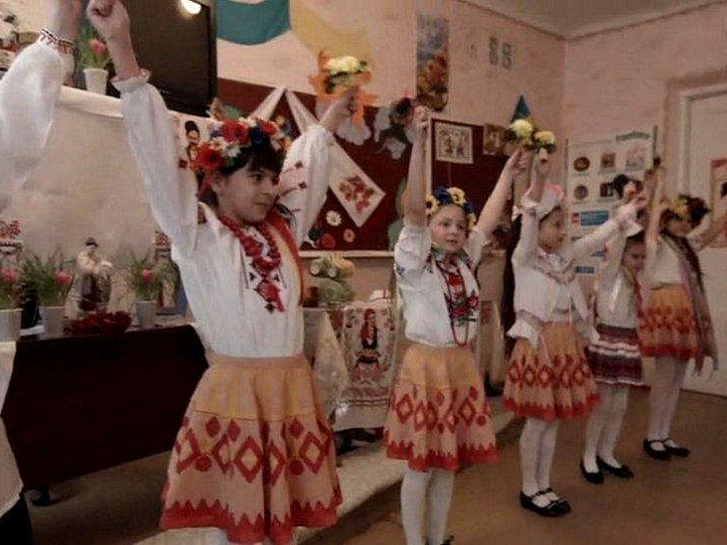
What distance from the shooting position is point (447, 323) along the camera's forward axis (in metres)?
1.99

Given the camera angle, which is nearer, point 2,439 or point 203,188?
point 2,439

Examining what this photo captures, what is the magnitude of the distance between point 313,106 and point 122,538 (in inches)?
96.5

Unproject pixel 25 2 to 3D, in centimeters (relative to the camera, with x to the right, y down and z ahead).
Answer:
(-136, -109, 254)

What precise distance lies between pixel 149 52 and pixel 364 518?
2.13 metres

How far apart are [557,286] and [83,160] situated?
1807 mm

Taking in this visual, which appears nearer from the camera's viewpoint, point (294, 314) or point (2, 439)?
point (2, 439)

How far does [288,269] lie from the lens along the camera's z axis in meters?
1.45

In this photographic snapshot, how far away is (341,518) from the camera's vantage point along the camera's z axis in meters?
2.51

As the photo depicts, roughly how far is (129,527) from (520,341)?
5.44 feet

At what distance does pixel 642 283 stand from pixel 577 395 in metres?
0.86

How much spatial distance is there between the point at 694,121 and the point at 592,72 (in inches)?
35.8

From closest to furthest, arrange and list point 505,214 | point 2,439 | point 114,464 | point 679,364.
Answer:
point 2,439
point 114,464
point 679,364
point 505,214

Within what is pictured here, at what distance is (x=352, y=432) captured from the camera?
133 inches

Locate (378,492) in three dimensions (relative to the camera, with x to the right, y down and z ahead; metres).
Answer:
(0.06, 0.94, 2.74)

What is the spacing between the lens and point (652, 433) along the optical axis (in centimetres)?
337

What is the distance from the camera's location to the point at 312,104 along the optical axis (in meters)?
3.69

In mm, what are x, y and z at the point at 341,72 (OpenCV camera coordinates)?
(-55, -486, 1558)

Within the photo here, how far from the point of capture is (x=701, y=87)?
4688mm

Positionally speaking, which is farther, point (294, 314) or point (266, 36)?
point (266, 36)

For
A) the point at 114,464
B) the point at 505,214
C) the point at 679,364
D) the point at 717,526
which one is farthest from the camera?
the point at 505,214

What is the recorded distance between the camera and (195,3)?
2.92m

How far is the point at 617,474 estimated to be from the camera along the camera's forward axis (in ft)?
9.91
